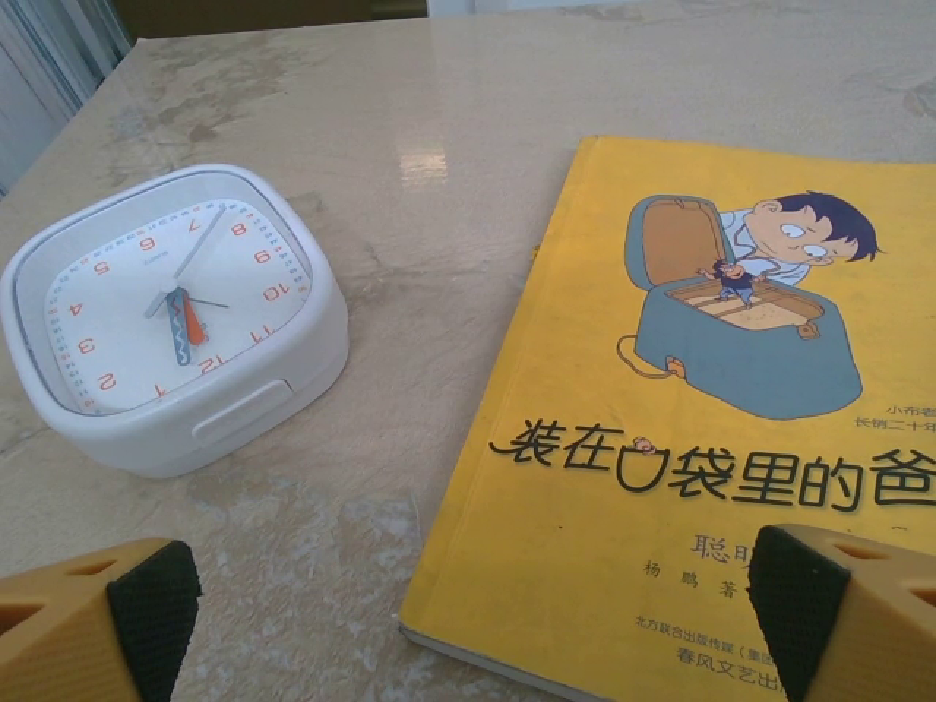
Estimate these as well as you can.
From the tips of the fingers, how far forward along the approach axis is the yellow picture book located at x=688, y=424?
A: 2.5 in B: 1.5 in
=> A
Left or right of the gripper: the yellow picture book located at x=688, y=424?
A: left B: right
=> B
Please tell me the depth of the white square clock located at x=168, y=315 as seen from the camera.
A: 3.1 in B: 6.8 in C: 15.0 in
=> B
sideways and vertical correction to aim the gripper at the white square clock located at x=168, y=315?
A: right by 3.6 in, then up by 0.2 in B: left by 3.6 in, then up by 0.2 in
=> B
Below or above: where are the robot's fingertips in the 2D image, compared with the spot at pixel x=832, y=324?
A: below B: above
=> A
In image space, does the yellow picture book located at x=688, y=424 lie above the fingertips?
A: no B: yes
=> B
